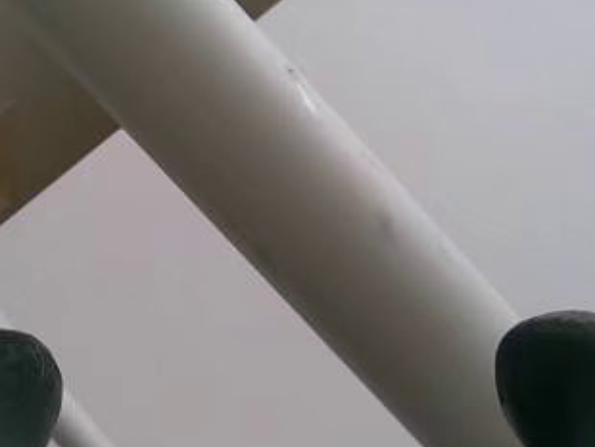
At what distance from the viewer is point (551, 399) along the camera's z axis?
0.308 ft

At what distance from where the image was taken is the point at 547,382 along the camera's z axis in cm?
9.4

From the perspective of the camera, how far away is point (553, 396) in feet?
0.306

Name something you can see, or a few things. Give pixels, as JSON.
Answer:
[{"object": "top white leg", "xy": [237, 152]}]

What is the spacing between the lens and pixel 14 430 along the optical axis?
8.2 cm

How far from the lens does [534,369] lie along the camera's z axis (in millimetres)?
98
